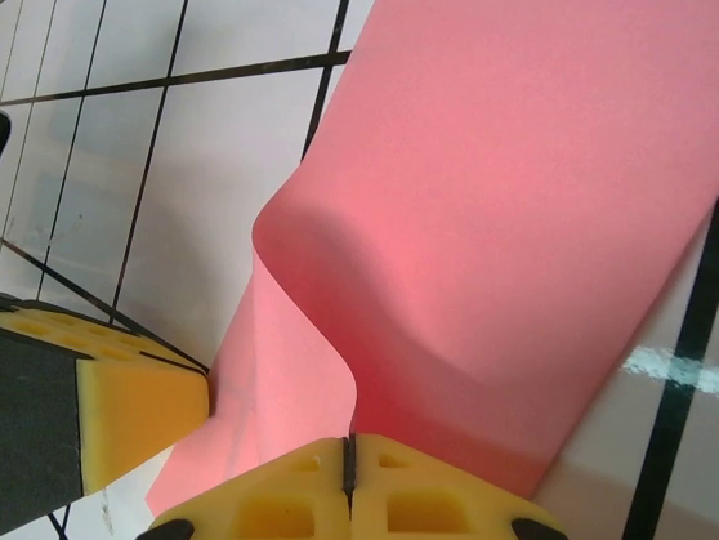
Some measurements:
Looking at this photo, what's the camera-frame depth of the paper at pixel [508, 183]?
0.102 metres
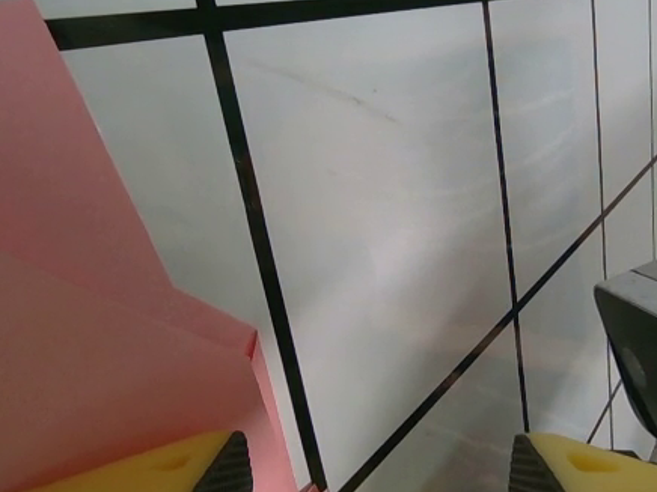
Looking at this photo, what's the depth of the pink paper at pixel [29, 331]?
0.077 metres
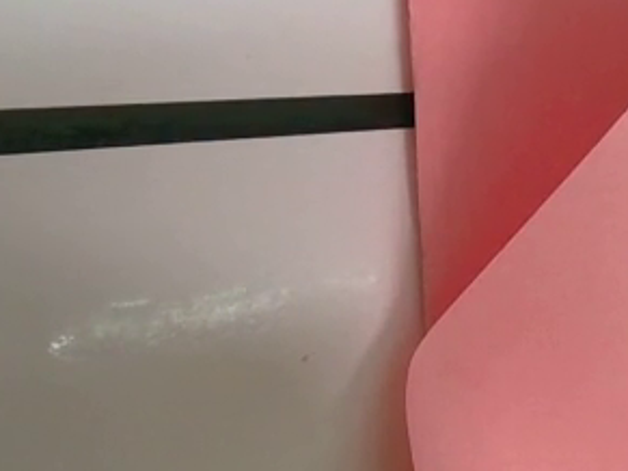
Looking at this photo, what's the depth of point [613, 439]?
0.099 metres
